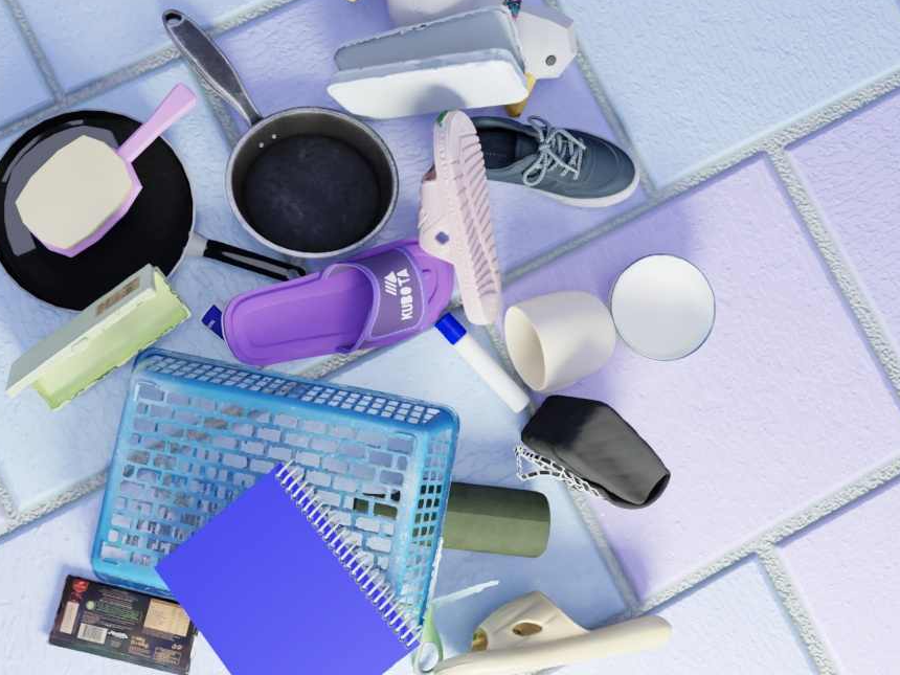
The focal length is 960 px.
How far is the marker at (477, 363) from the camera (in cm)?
107.2
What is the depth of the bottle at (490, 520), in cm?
103.2
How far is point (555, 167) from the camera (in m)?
1.023
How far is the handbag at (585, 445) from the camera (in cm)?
100.7
